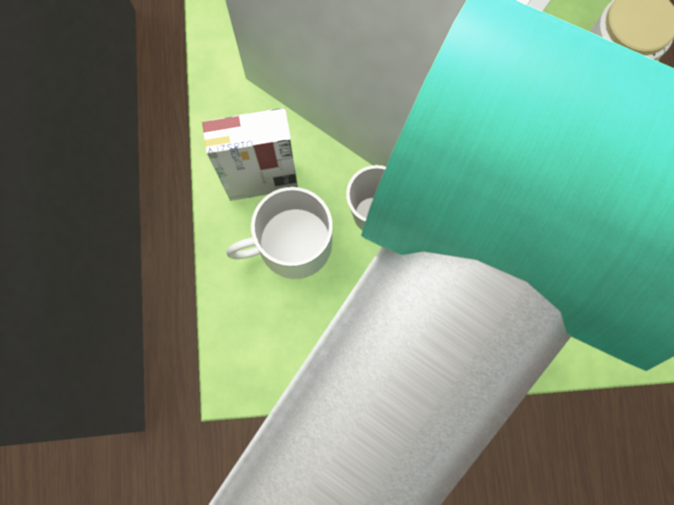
Input: Quick one: depth of the box near (x=251, y=153), in cm? A rough figure will do. Say it as you would aloud.
Output: seventy-seven centimetres
Input: Which is closer to where the photo was taken from, the surface at (x=506, y=261) or the mug near (x=289, y=233)?
Output: the surface at (x=506, y=261)
Input: How far away does the surface at (x=237, y=396) sit from the point where this was shot, in cm? A rough figure will do. Say it as you would aloud.
Output: eighty-six centimetres
Input: Distance from camera: which is greater, the surface at (x=130, y=358) or the surface at (x=270, y=183)?
Output: the surface at (x=130, y=358)
Input: What distance separates the surface at (x=372, y=146) from the camera, in cm? A rough figure will do. Say it as you would aloud.
Output: eighty-six centimetres
